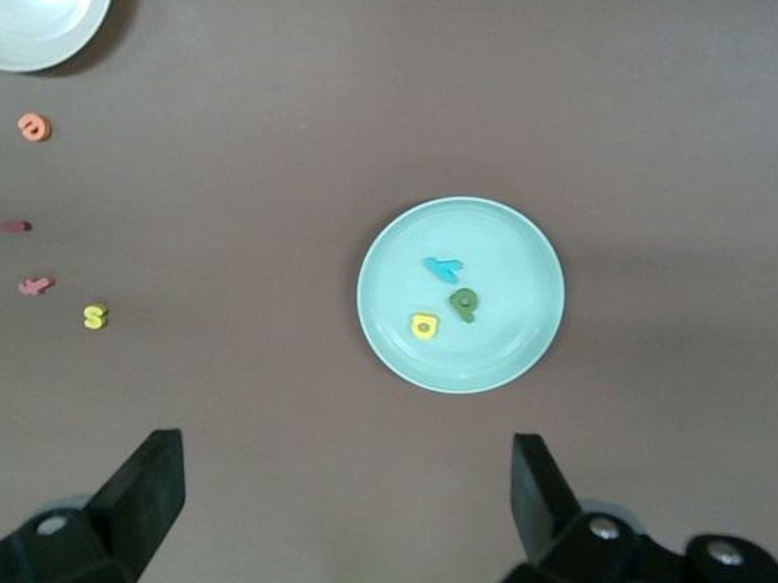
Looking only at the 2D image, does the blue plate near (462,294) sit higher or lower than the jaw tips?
Higher
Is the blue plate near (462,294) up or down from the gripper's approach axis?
Down
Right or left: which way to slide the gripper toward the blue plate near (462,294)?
Right
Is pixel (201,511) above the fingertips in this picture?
No
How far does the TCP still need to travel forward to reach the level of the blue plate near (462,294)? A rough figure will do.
39 centimeters
